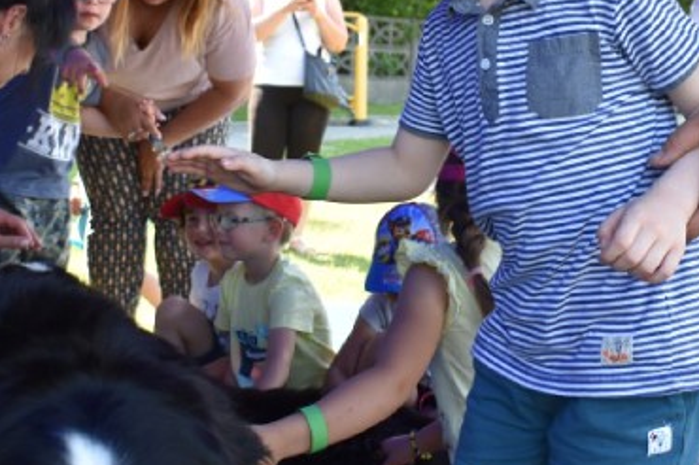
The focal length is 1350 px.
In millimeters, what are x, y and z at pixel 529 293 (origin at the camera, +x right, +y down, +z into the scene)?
(294, 99, 2219)

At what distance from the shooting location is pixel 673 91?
215cm

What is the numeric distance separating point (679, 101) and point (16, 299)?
1.18 metres

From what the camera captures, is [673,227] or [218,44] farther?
[218,44]

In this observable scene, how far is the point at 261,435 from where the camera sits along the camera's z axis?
2585mm

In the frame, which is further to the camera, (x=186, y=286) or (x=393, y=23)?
(x=393, y=23)

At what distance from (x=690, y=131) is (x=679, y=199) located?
113 mm

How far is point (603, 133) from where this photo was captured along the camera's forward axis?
7.01 ft

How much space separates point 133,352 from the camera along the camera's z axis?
233 centimetres

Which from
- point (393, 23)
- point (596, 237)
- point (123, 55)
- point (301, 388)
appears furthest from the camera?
point (393, 23)

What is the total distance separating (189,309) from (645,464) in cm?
260

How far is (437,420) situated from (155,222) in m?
2.41

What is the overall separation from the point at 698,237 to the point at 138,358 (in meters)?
0.94

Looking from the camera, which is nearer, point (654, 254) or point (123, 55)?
point (654, 254)

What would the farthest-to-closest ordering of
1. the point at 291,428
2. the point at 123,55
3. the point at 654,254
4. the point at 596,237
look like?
the point at 123,55, the point at 291,428, the point at 596,237, the point at 654,254

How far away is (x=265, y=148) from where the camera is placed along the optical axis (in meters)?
8.62

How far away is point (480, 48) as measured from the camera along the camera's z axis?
2225mm

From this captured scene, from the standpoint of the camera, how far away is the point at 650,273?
178cm

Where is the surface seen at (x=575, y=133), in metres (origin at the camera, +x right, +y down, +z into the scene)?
(0.36, -0.16, 2.14)

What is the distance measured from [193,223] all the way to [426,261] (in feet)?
4.96

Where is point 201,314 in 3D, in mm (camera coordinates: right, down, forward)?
(-498, 273, 4565)

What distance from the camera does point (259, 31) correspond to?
28.6 ft

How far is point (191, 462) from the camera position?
212 centimetres
